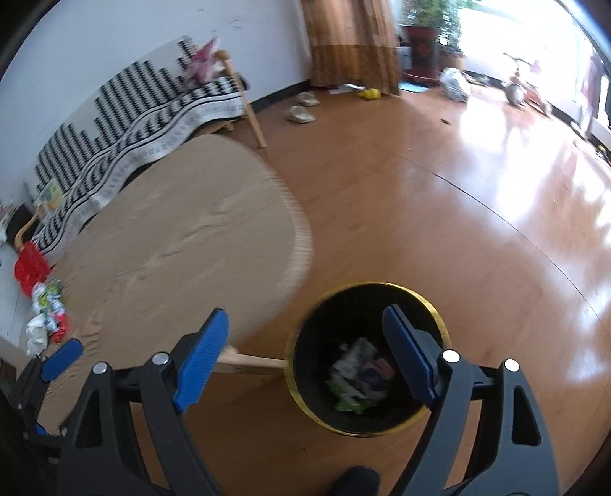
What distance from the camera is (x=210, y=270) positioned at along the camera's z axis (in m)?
0.22

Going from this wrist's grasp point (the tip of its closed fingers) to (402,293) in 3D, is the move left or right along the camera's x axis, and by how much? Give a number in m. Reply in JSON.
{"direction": "right", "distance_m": 0.152}

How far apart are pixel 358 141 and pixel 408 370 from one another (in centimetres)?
119.7

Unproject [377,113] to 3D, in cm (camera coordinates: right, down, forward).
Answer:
(44.7, -86.2, 124.4)

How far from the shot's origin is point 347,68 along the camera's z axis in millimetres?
1520

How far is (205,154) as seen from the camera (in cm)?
39.0

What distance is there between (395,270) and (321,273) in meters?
0.22

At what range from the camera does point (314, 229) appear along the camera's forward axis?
807mm

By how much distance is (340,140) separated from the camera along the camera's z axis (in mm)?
1125

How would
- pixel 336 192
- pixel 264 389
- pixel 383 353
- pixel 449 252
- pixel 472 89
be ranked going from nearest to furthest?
pixel 383 353, pixel 264 389, pixel 449 252, pixel 336 192, pixel 472 89

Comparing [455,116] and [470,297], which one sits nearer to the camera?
[470,297]

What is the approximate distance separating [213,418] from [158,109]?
1.62 m

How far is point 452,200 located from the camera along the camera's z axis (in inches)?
29.04

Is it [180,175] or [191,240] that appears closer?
[191,240]

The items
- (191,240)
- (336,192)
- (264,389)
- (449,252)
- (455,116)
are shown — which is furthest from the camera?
(455,116)

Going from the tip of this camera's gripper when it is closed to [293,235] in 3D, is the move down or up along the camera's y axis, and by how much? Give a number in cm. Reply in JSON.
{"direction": "up", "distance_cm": 5.0}

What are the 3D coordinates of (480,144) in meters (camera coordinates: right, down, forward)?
(0.931, -0.563, 0.893)

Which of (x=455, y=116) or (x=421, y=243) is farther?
(x=455, y=116)

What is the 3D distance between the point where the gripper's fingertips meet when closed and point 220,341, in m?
0.05

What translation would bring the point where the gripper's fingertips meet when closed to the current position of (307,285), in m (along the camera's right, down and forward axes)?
(0.002, 0.068, 0.558)

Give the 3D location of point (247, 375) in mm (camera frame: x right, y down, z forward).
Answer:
(-161, 342, 557)

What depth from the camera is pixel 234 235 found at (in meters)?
0.24

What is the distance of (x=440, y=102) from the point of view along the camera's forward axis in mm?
1243

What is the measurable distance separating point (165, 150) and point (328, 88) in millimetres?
1568

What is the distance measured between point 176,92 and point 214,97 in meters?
0.53

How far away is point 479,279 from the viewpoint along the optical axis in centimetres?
55.1

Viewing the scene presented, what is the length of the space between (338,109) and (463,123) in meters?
0.84
